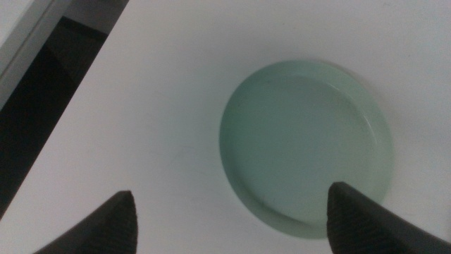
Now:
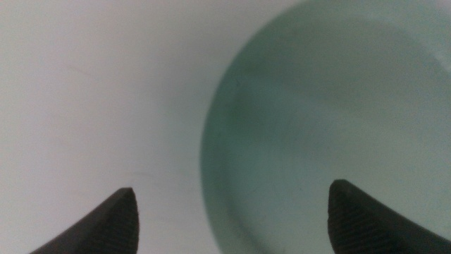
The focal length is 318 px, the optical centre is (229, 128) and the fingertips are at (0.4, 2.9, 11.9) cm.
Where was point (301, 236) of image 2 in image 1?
[275, 188]
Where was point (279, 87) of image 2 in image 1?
[263, 106]
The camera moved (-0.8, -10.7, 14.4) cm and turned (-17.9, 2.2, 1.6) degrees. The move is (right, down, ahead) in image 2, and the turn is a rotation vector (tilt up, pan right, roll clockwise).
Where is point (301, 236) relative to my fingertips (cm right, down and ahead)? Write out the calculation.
Match in image 1: (275, 188)
Lens distortion: small
Without the rotation = (275, 188) rotated by (17.9, -2.2, -1.6) degrees = (262, 87)
Shift in y = 87 - 236 = -149 px
Pixels from centre = 87 - 128 = -41 px
Depth = (focal length * move down - pixels from centre * move ahead) / shift = (318 * (-10.7) - (-41) * 14.4) / (-149) = (-3402.6 - (-590.4)) / (-149) = -2812.2 / (-149) = 18.9 cm
Right of the camera = (x - centre x) * depth / focal length = (301 - 229) * 18.9 / 318 = 4.3 cm
Down from the camera = (y - centre y) * depth / focal length = (236 - 128) * 18.9 / 318 = 6.4 cm
Offset = (right, down, depth) - fingertips = (4.3, 6.4, 18.9) - (0.4, 2.9, 11.9) = (3.9, 3.5, 7.0) cm
Is that point where the fingertips would close? no
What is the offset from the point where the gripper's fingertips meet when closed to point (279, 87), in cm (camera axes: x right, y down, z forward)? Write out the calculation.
Match in image 1: (263, 106)
Lens distortion: small
Without the rotation = (263, 106) rotated by (17.9, -2.2, -1.6) degrees = (251, 0)
Shift in y = 0 - 87 = -87 px
Pixels from centre = 0 - 128 = -128 px
Depth = (focal length * move down - pixels from centre * move ahead) / shift = (318 * (-10.7) - (-128) * 14.4) / (-87) = (-3402.6 - (-1843.2)) / (-87) = -1559.4 / (-87) = 17.9 cm
Right of the camera = (x - centre x) * depth / focal length = (279 - 229) * 17.9 / 318 = 2.8 cm
Down from the camera = (y - centre y) * depth / focal length = (87 - 128) * 17.9 / 318 = -2.3 cm
Offset = (right, down, depth) - fingertips = (2.8, -2.3, 17.9) - (0.4, 2.9, 11.9) = (2.4, -5.2, 6.0) cm
Is that point where the fingertips would close? no
